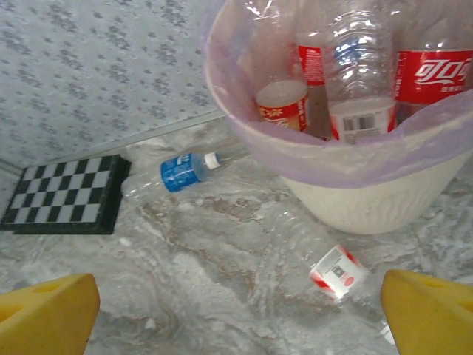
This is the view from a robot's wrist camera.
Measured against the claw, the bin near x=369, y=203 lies right.
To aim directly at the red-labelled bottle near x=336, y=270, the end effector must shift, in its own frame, down.
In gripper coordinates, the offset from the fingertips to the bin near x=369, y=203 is 13.2 centimeters to the right, 7.4 centimeters down and 17.8 centimeters forward.
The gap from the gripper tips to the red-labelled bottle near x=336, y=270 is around 31.4 centimeters.
